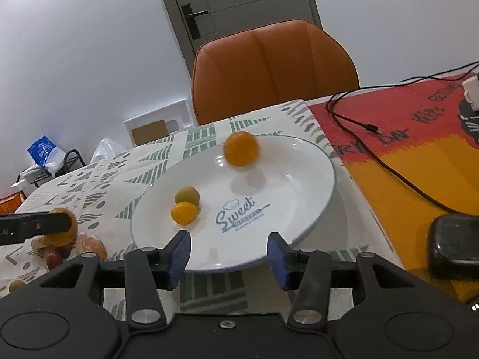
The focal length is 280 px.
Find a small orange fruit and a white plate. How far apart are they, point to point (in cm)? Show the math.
Small orange fruit: pixel (241, 146), depth: about 31.2 cm
White plate: pixel (284, 193), depth: about 28.0 cm
Gap across the image: about 6.6 cm
Depth gap = 31.2 - 28.0 = 3.2 cm
Distance = sqrt(gap across the image^2 + depth gap^2) = sqrt(6.6^2 + 3.2^2) = 7.3 cm
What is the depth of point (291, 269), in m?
0.092
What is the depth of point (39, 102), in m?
1.668
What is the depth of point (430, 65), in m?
0.655
